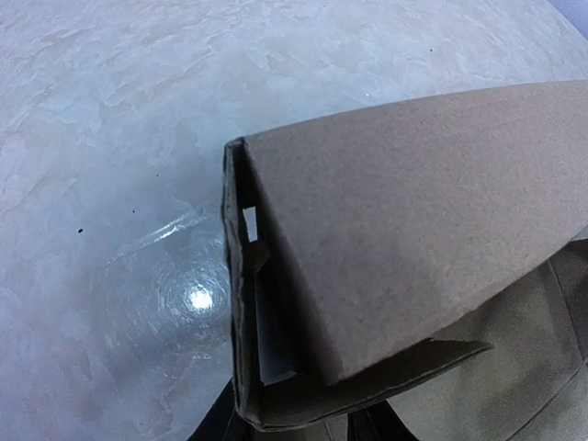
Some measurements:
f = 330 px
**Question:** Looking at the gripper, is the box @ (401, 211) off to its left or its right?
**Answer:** Easy: right.

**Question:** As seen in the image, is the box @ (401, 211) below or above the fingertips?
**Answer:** In the image, the box @ (401, 211) is above the fingertips.

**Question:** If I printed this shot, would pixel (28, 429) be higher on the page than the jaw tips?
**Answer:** No.

